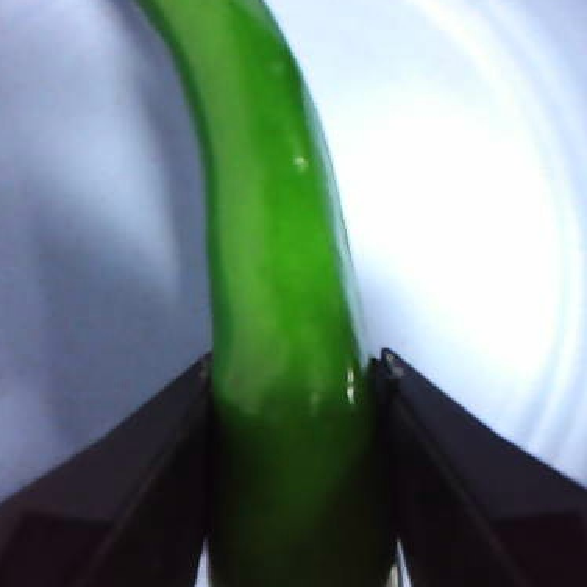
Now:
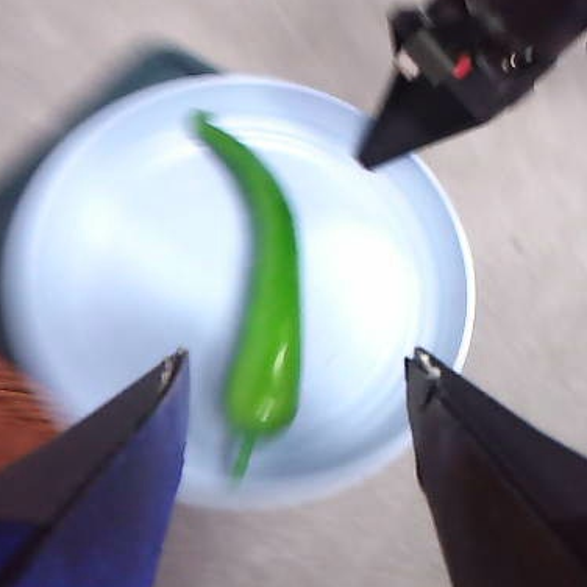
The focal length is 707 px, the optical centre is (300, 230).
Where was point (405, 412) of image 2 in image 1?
on the gripper
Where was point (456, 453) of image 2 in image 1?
on the gripper
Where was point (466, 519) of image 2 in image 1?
on the gripper
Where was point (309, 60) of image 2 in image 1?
out of view
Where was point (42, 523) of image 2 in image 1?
on the gripper
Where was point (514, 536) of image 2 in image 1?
on the gripper
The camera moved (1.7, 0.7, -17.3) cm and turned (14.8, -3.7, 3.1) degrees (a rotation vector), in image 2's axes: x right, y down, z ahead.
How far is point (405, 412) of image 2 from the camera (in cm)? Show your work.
Same point in image 1: it moves with the camera, so can't triangulate
Depth by eye ≈ 11.5 cm
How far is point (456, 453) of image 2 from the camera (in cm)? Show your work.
Same point in image 1: it moves with the camera, so can't triangulate
Depth by eye ≈ 9.2 cm
